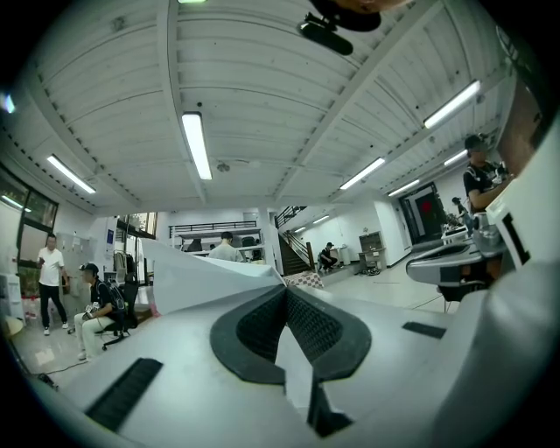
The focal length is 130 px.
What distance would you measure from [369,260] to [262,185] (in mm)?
4307

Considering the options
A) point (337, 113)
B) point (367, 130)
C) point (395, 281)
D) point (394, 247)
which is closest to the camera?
point (337, 113)

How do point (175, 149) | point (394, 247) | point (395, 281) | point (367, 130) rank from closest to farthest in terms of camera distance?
point (175, 149) → point (367, 130) → point (395, 281) → point (394, 247)

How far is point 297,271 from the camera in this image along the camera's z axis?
17.532 feet

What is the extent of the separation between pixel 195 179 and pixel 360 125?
116.44 inches

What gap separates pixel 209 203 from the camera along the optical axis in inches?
122.09

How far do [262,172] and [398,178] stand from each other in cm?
450.9

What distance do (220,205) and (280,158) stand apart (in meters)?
1.938

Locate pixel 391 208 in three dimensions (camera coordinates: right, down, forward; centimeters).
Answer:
(438.2, -57.2, 444.6)

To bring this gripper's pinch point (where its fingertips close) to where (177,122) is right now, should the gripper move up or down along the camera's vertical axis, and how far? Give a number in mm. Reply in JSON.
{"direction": "up", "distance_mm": 1134}

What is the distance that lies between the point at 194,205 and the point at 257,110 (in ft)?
8.828

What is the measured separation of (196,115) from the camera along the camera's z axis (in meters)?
0.904

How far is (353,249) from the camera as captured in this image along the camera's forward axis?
480.8cm

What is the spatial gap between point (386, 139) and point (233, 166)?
2989 millimetres

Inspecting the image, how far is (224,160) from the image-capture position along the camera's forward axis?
2061mm

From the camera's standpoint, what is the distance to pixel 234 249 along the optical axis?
1.802 m

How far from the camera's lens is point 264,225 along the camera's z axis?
3.326 metres

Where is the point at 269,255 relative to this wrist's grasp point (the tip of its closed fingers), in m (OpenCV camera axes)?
(-0.336, 0.707, 2.930)

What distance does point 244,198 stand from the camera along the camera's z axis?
3.438m

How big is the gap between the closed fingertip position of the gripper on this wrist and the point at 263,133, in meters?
2.096

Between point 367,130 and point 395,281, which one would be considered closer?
point 367,130

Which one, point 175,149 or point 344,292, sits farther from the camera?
point 344,292

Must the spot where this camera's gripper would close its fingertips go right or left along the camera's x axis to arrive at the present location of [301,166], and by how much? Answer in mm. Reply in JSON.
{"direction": "right", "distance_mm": 324}

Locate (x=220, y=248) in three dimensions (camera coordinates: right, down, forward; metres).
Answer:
(-0.874, 0.369, 1.741)

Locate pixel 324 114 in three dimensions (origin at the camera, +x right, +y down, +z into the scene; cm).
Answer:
(56.0, -148.3, 145.6)

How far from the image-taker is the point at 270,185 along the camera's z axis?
10.260ft

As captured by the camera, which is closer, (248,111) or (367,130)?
(248,111)
